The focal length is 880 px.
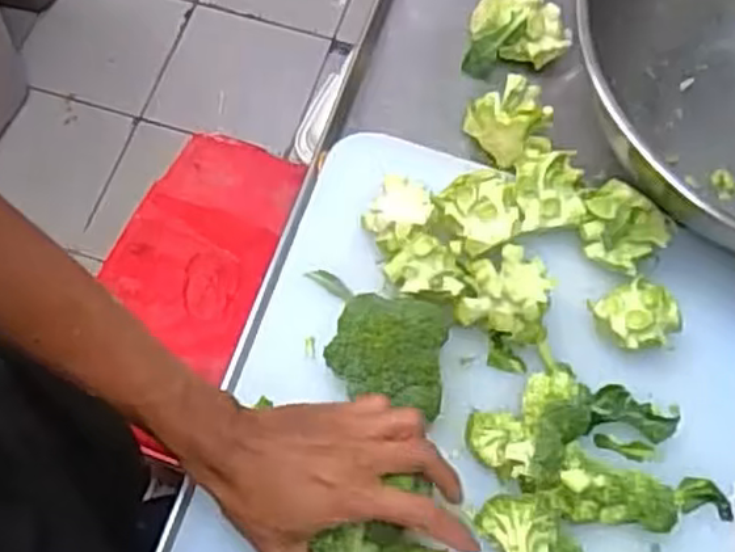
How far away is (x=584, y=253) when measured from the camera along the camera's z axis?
0.650 metres

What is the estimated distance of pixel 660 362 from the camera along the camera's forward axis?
626 mm

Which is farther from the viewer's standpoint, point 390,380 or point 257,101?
point 257,101

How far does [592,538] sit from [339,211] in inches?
11.03

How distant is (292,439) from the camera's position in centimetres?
51.7

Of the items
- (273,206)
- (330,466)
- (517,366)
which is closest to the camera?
(330,466)

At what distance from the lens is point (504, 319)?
59.7cm

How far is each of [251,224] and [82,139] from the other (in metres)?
0.649

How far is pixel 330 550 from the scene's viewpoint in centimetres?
52.1

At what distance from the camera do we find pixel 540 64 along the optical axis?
73.7cm

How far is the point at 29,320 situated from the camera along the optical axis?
17.87 inches

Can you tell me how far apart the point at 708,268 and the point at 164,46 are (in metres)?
1.380

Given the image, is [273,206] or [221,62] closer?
[273,206]

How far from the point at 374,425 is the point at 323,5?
1.614 m

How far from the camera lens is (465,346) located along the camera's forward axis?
0.619 m

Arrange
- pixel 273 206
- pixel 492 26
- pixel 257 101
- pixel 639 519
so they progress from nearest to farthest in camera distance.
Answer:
1. pixel 639 519
2. pixel 492 26
3. pixel 273 206
4. pixel 257 101

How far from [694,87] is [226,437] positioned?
1.624 ft

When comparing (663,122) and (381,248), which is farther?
(663,122)

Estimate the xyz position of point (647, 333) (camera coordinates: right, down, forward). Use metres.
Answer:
(0.183, 0.037, 0.605)

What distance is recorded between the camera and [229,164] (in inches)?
48.04

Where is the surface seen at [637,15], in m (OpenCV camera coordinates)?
(0.224, -0.220, 0.753)

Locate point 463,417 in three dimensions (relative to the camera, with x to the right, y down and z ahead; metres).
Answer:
(0.064, 0.095, 0.613)

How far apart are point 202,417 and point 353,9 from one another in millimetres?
1589
